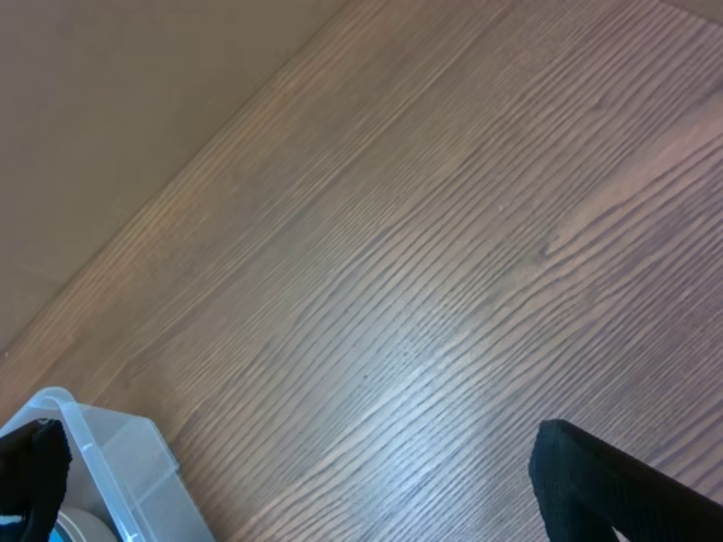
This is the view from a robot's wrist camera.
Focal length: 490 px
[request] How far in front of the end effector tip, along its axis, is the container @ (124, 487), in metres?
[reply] approximately 0.205 m
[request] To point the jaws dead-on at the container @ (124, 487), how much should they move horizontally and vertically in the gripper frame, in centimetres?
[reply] left 13.4 cm; down 24.5 cm
